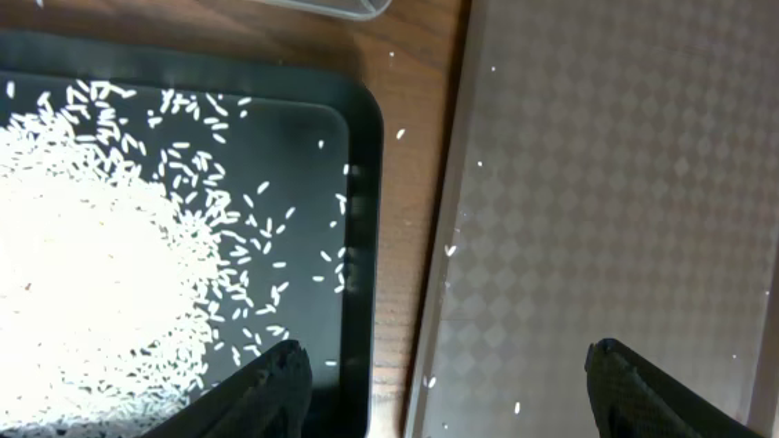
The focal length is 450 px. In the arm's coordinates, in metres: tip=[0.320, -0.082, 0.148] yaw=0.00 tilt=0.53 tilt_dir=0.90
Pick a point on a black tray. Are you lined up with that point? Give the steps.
Black tray: at (311, 107)
Spot straight below the gripper: (343, 255)
Gap right in the image ≈ -0.016 m
Gap up in the image ≈ 0.076 m
Image right, in the arm's axes = (cos(yaw), sin(yaw)) = (cos(0.00), sin(0.00)) = (1.000, 0.000)
Image up, in the arm's axes = (-sin(yaw), cos(yaw)) = (0.000, 1.000)
Move = gap right * image right + gap up * image up = -0.016 * (1.000, 0.000) + 0.076 * (0.000, 1.000) = (-0.016, 0.076) m
New position = tip + move = (0.320, -0.082) + (-0.016, 0.076) = (0.304, -0.006) m
Length of the move = sqrt((-0.016)^2 + 0.076^2) = 0.078 m
Lined up (within 0.02 m)? 0.078 >= 0.02, so no
